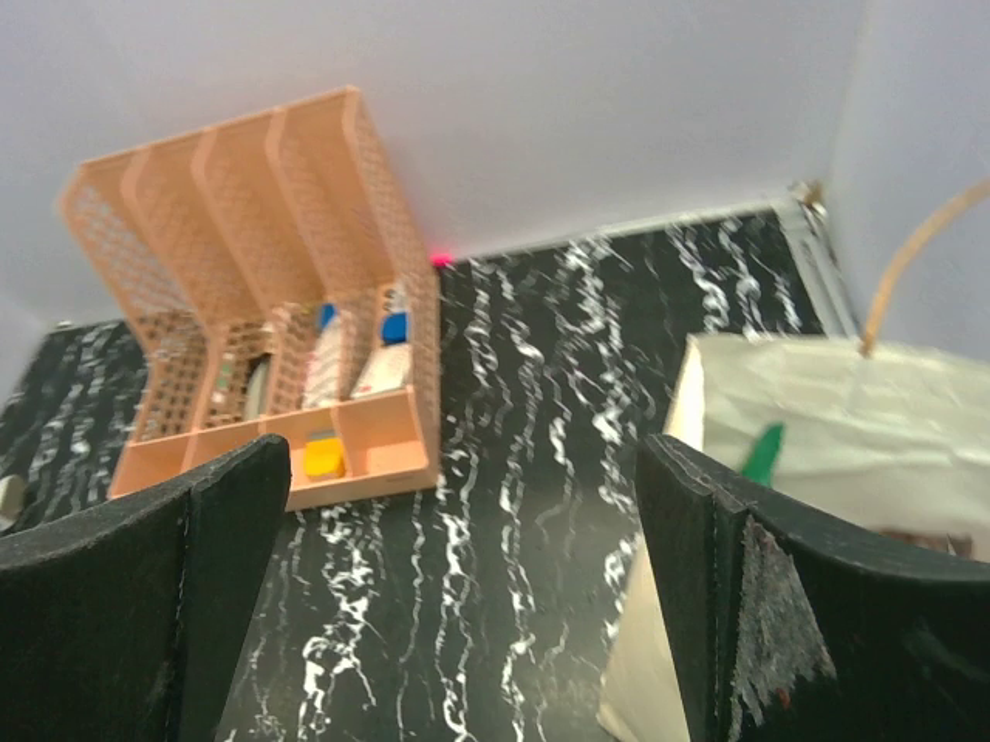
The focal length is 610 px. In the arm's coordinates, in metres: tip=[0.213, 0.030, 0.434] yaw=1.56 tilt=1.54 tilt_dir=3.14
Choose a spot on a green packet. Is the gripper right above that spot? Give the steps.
Green packet: at (761, 452)
Spot straight below the gripper: (609, 704)
Offset right in the picture ≈ 0.114 m
Offset up in the picture ≈ 0.097 m
Picture right, in the arm's axes = (cos(yaw), sin(yaw)) = (cos(1.56), sin(1.56)) = (0.011, 1.000)
Picture up, in the arm's axes = (-sin(yaw), cos(yaw)) = (-1.000, 0.011)
Move = offset right · picture right + offset up · picture up = 0.114 · (0.011, 1.000) + 0.097 · (-1.000, 0.011) = (-0.096, 0.115) m
Target = tip + move = (0.213, 0.030) + (-0.096, 0.115) = (0.117, 0.145) m
Distance to move = √((-0.096)² + 0.115²) = 0.150 m
Lined up (within 0.02 m)? 0.150 ≥ 0.02, so no
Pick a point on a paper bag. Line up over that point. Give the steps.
Paper bag: at (843, 408)
Spot straight below the gripper: (609, 704)
Offset right in the picture ≈ 0.164 m
Offset up in the picture ≈ 0.116 m
Picture right, in the arm's axes = (cos(yaw), sin(yaw)) = (cos(1.56), sin(1.56)) = (0.011, 1.000)
Picture up, in the arm's axes = (-sin(yaw), cos(yaw)) = (-1.000, 0.011)
Move = offset right · picture right + offset up · picture up = 0.164 · (0.011, 1.000) + 0.116 · (-1.000, 0.011) = (-0.114, 0.165) m
Target = tip + move = (0.213, 0.030) + (-0.114, 0.165) = (0.099, 0.195) m
Distance to move = √((-0.114)² + 0.165²) = 0.201 m
Lined up to begin with (within 0.02 m)? 0.201 ≥ 0.02, so no
